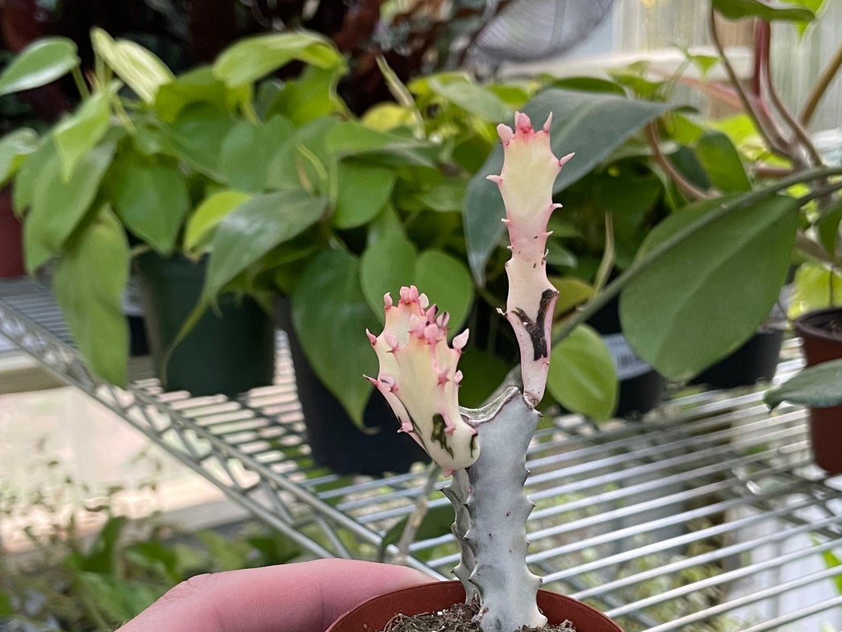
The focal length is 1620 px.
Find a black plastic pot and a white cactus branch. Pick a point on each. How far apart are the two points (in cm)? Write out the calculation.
Black plastic pot: pixel (338, 425), depth ~ 72.4 cm
White cactus branch: pixel (496, 423), depth ~ 38.3 cm
Difference in the image plane ~ 6.4 cm
Depth difference = 72.4 - 38.3 = 34.1 cm
Distance = sqrt(difference in the image plane**2 + depth difference**2) = sqrt(6.4**2 + 34.1**2) = 34.7 cm
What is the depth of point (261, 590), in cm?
49.3
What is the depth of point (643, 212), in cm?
74.1
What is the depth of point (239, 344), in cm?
79.6
